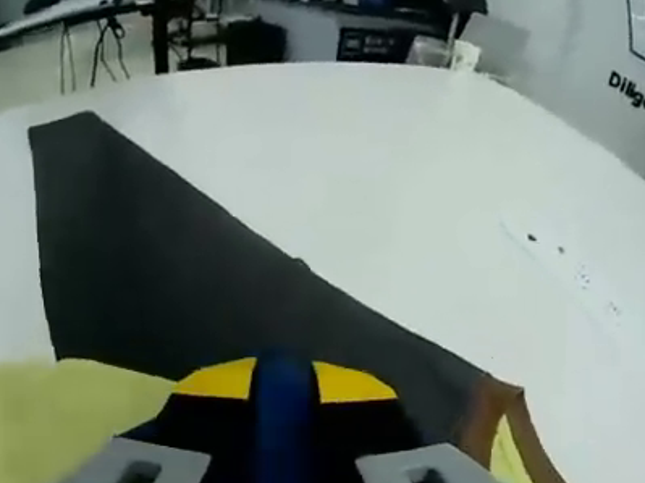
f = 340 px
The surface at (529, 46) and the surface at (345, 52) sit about 1260 mm from each other.
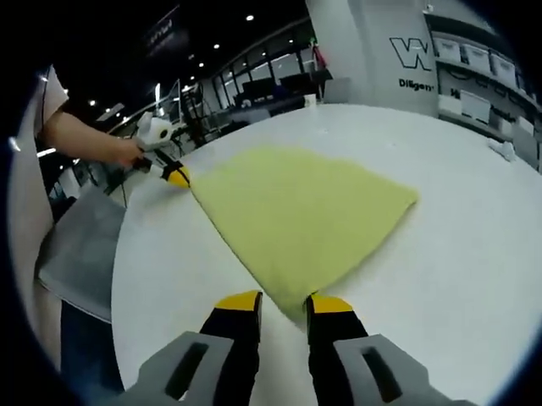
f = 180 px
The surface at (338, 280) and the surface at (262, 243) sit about 88 mm from each other.
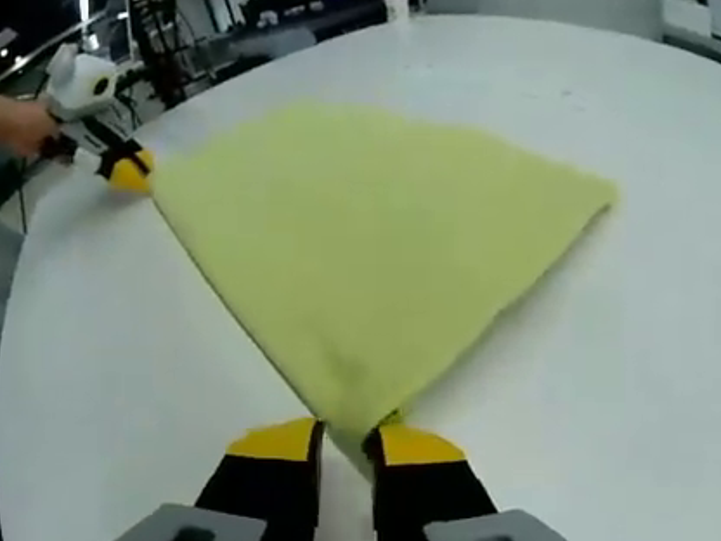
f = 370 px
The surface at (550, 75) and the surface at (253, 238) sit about 407 mm from each other.
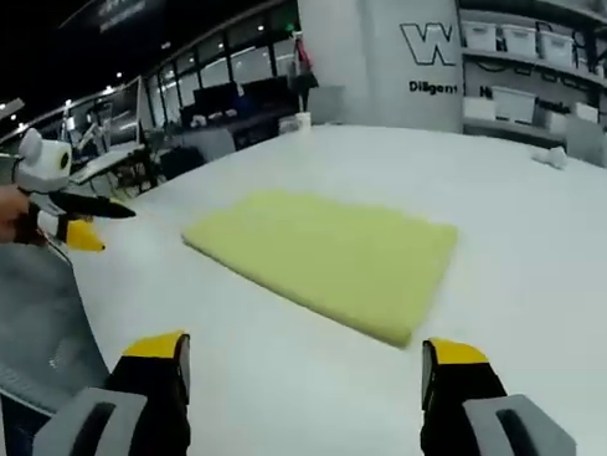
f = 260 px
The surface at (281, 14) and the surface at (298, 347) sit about 4380 mm from each other.
